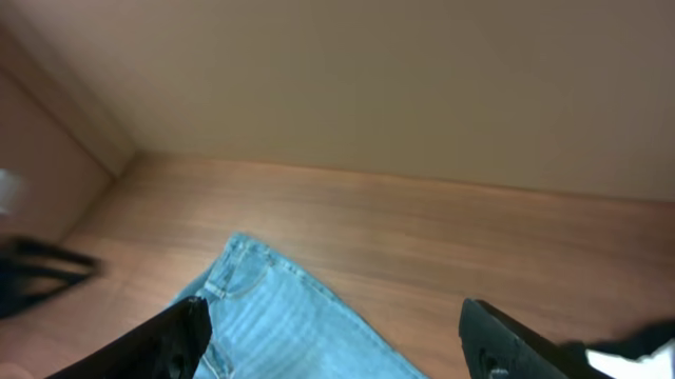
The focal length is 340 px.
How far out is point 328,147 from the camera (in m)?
0.707

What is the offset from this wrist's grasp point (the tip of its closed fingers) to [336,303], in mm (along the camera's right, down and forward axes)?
(5, 159, 480)

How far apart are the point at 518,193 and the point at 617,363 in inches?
11.58

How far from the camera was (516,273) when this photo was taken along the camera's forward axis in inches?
21.41

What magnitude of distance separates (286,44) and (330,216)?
0.331 meters

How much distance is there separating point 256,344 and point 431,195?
416 mm

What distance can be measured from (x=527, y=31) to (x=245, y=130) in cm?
54.7

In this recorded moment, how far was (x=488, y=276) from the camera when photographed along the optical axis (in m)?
0.550

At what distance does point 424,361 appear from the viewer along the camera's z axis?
1.621 feet

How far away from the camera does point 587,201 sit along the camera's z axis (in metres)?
0.591

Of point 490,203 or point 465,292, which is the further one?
point 490,203

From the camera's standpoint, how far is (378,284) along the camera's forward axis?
58.2cm

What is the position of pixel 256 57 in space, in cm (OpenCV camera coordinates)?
(-12.9, -21.8, 56.7)

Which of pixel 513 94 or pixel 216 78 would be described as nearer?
pixel 513 94

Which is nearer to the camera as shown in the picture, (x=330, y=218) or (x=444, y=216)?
(x=444, y=216)

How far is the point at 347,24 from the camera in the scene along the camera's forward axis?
0.469 metres

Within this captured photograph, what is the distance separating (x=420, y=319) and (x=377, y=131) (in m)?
0.327

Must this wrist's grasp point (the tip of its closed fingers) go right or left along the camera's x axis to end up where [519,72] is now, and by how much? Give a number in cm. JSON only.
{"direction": "right", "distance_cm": 24.5}

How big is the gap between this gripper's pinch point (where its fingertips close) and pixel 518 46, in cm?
45.1

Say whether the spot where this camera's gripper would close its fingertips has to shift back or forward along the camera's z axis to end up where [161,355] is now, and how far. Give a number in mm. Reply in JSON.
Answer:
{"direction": "back", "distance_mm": 24}

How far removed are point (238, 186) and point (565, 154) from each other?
2.125ft

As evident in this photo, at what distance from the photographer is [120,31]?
2.010ft

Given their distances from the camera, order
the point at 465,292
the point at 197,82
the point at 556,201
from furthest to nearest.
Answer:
the point at 197,82 > the point at 556,201 > the point at 465,292

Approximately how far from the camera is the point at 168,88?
2.328ft

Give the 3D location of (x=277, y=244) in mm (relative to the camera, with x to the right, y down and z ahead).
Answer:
(-111, 112, 676)

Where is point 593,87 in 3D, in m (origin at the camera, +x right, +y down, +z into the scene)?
(0.332, -0.129, 0.434)

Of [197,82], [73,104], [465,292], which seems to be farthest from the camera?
[73,104]
